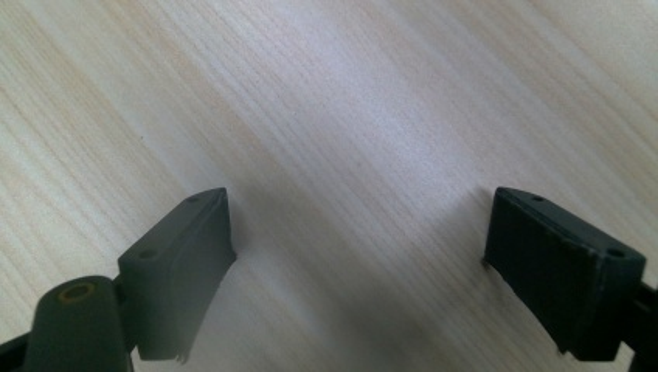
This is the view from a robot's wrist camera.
### What distance is there between point column 491, row 295 and point column 623, row 264 in centimeters? Tell me briefly.
Approximately 5.0 cm.

### What distance is there between point column 65, row 225 and point column 564, row 323 in centimeters? Tell me briefly.
Approximately 13.5 cm.

### What distance is there between point column 179, row 61 and point column 604, row 67 in centimeters? Tell me briefly.
Approximately 13.2 cm.

### Can you tell how far point column 578, row 120 is from the camera in centimeters? Tell me briefly.
10.3 cm, roughly.

### depth from camera for point column 564, row 323
Give it in centimeters. Tell me briefly.
Approximately 6.6 cm.

### How far into the scene is point column 65, row 225, counting from the camera in centimeters? Tell me briefly.
10.5 cm from the camera.

### Find the depth of point column 491, row 295. Give it in centimeters. Tell me briefly.
Depth: 10.3 cm.

### Need depth of point column 604, row 67 from the camera. Give it in centimeters. Tell me briefly.
10.3 cm.

